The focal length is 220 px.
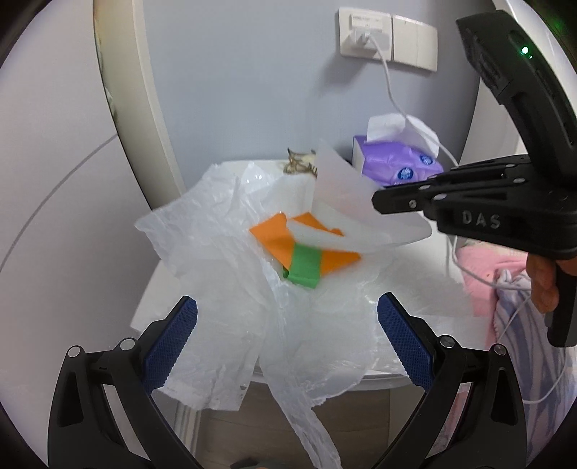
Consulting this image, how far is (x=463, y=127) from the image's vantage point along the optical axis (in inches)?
10.71

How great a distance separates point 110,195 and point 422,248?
18.31 inches

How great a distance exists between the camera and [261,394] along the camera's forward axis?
0.554 meters

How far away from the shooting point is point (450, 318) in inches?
7.31

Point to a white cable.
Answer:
[386, 71]

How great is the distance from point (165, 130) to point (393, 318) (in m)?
0.457

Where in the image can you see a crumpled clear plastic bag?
(230, 281)

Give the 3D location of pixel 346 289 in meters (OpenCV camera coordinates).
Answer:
(0.065, 0.057, 0.236)

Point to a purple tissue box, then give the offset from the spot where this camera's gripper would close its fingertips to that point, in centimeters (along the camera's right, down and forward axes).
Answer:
[396,167], offset (15.2, -13.1, 14.0)

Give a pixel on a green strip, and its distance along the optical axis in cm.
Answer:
[305, 269], 22.0 cm

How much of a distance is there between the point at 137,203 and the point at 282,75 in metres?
0.335

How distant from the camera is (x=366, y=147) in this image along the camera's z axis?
290mm

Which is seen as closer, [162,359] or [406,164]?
[162,359]

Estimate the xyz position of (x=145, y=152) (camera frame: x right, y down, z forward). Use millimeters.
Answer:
(-286, -173, 364)

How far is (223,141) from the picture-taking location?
376 millimetres

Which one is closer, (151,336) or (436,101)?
(151,336)

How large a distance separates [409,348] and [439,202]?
6.5 cm

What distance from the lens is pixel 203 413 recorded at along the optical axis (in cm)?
47.4

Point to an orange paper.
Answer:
(273, 237)

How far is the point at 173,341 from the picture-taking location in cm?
7.8

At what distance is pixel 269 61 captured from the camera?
268mm

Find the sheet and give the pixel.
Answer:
(346,191)
